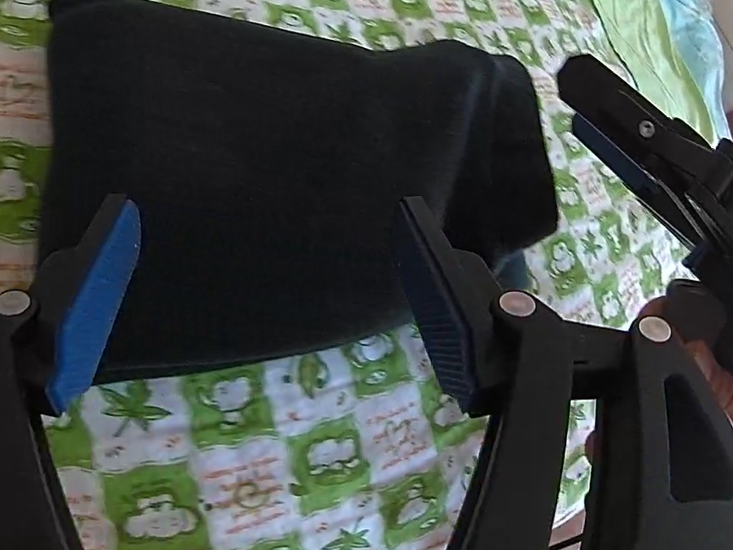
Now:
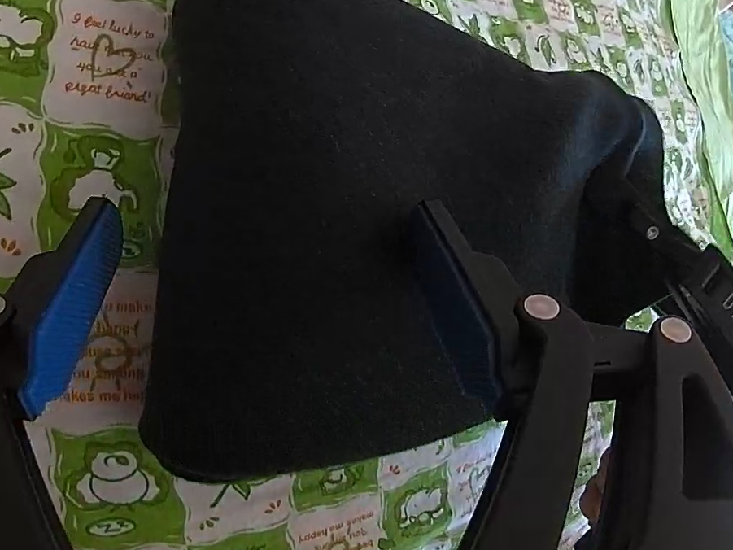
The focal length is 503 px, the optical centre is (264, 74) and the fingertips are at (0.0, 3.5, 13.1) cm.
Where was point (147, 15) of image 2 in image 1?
[42, 58]
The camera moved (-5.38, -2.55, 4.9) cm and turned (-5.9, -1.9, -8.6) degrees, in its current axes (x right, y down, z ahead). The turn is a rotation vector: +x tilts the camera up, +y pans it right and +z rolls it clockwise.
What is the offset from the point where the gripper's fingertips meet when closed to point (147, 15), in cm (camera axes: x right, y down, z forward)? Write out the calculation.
Same point in image 1: (42, 58)
Lens distortion: too large to triangulate
Depth by eye ≈ 17.9 cm
Right of the camera = (x - centre x) · depth / focal length = (147 - 264) · 17.9 / 503 = -4.2 cm
Down from the camera = (y - centre y) · depth / focal length = (15 - 74) · 17.9 / 503 = -2.1 cm
Offset = (right, down, depth) - fingertips = (-4.2, -2.1, 17.9) - (0.0, 3.5, 13.1) = (-4.2, -5.6, 4.8) cm
If I closed now, would that point be between the fingertips? no
